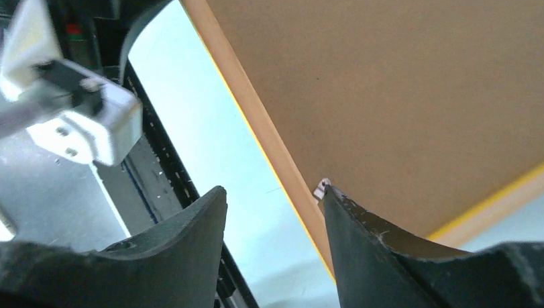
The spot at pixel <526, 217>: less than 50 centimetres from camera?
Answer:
Yep
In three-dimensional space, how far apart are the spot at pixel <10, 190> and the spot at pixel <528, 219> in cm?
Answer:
80.2
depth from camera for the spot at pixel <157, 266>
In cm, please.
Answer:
6.3
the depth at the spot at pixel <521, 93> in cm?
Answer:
27.4
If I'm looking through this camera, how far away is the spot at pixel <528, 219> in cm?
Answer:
29.9
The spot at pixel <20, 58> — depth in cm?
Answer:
11.6
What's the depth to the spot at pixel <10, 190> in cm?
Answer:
54.2
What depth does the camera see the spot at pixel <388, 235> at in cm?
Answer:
8.1
